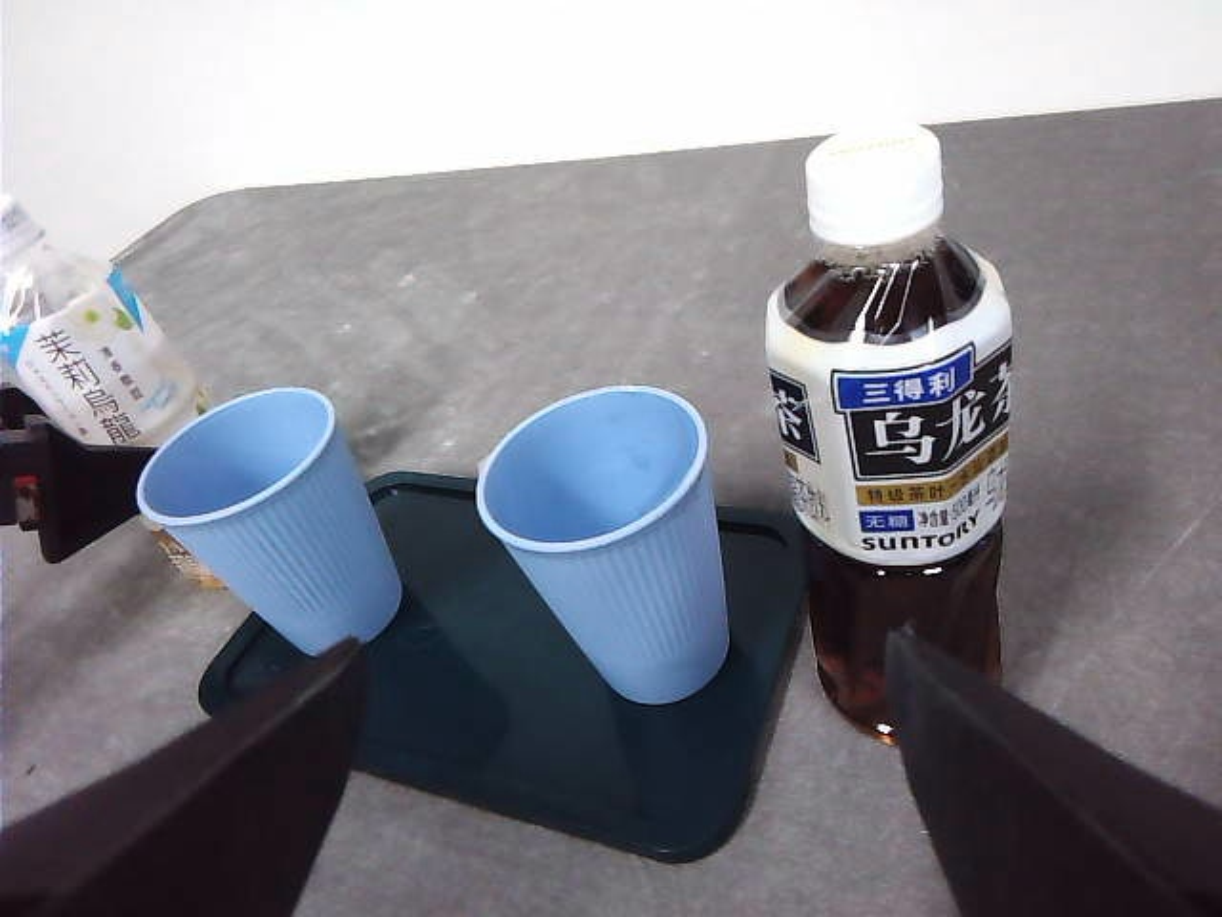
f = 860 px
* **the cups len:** 11.9 centimeters
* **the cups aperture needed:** 7.2 centimeters
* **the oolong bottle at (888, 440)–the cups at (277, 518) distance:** 23.0 centimeters
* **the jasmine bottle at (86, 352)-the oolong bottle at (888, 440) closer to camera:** the oolong bottle
